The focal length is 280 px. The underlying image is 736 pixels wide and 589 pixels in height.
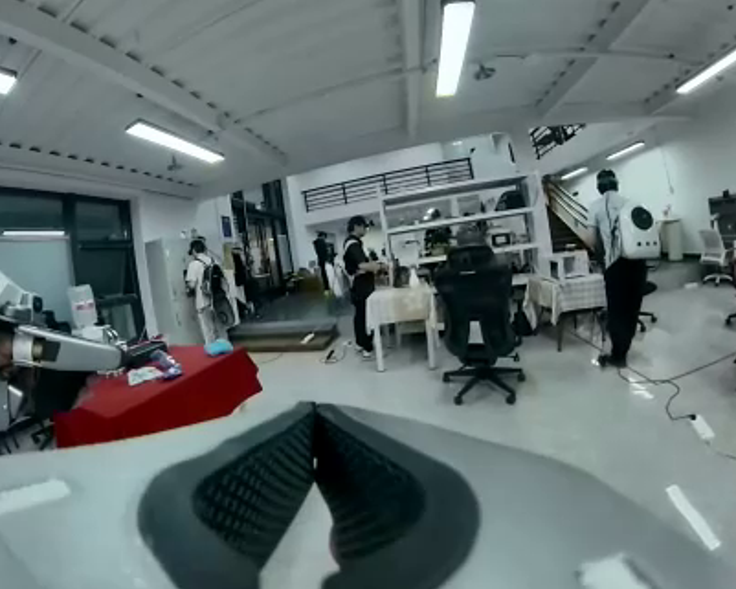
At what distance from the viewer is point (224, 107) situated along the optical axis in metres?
2.221

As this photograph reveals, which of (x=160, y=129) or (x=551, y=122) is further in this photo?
(x=551, y=122)

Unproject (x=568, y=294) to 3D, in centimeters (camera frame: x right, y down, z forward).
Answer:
(191.5, 2.9, 246.8)

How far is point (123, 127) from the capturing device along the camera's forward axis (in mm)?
1883

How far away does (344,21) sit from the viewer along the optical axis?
4.930 ft

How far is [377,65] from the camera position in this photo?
214.3 centimetres

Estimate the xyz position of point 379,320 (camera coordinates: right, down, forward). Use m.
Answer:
(0.109, 0.248, 2.706)

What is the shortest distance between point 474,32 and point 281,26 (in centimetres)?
167.2

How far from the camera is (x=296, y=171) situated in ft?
13.168

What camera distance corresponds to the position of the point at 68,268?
7.565 feet

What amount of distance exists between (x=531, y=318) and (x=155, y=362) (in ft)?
11.712

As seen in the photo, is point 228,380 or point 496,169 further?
point 496,169

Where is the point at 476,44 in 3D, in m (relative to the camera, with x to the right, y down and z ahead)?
(1.127, -2.270, 2.006)

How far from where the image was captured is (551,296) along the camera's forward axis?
2.572 m

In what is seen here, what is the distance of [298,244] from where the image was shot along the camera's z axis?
6678 mm

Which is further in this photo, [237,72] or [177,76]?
[237,72]

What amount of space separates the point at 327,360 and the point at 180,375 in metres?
2.339

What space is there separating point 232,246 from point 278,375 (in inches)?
132.17

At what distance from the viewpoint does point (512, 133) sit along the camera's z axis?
3.537 m

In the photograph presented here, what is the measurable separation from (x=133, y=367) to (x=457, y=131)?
455.8cm

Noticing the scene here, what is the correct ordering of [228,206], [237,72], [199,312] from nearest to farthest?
[237,72], [199,312], [228,206]

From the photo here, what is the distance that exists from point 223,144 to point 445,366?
3.770 m

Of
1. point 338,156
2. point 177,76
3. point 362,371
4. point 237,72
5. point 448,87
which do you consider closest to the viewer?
point 177,76
